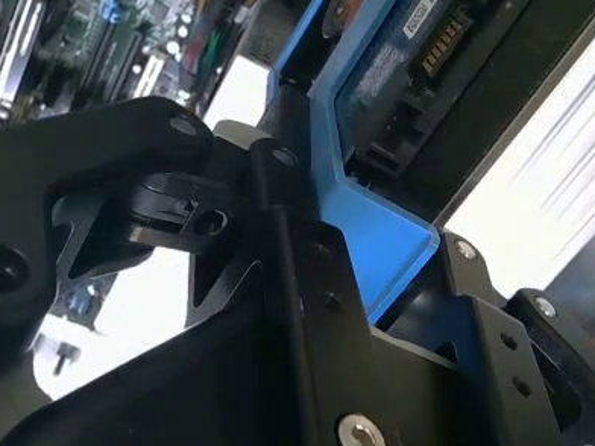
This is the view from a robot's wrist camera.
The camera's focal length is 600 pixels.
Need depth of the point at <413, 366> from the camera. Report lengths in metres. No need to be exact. 0.09
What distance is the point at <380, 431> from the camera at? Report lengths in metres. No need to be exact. 0.07
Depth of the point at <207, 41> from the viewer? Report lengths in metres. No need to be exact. 0.40
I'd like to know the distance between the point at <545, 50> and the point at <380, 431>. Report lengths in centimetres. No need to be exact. 8
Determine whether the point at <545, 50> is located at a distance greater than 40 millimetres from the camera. Yep
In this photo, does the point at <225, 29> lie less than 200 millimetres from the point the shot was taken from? Nope
